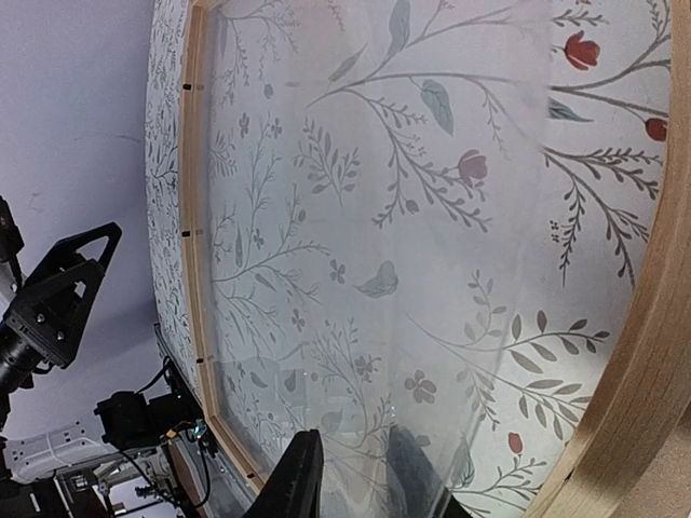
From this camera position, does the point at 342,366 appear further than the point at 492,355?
Yes

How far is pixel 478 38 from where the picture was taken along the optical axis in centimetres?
10.3

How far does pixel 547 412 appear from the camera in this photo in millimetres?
105

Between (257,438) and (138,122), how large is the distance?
540mm

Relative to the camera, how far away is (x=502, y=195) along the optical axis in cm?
10.9

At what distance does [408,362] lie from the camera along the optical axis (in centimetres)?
15.3

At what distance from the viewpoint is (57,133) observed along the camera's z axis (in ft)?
1.483

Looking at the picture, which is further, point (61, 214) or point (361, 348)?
point (61, 214)

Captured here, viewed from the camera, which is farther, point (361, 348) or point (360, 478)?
point (360, 478)

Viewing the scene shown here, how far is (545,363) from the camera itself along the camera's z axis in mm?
105

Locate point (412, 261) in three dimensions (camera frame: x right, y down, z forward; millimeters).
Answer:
(26, 2, 143)

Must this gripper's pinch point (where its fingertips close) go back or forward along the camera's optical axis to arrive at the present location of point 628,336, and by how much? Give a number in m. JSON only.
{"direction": "back", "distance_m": 0.024}

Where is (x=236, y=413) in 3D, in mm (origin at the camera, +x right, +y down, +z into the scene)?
(-117, 166, 355)

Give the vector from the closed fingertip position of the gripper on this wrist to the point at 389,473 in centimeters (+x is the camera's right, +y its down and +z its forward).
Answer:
(2.1, 6.5, 8.2)

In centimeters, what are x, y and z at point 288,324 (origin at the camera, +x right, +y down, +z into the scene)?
(-3.7, 4.3, 22.9)

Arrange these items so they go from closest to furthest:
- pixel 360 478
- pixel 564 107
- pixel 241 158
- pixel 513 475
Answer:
pixel 564 107
pixel 513 475
pixel 360 478
pixel 241 158

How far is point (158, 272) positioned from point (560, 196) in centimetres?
58.2

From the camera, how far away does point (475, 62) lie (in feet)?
0.348

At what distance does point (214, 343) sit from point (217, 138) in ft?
0.654

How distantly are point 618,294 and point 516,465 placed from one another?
7.8cm

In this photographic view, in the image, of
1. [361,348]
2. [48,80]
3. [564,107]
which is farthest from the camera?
[48,80]

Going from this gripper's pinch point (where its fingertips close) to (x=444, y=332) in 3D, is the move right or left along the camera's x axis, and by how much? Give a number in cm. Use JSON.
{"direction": "right", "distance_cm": 3.6}

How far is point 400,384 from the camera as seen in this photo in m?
0.159

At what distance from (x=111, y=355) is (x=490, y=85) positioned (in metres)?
0.771

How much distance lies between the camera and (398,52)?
12.9 cm

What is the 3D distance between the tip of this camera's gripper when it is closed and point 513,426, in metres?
0.065

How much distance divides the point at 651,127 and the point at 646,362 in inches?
2.34
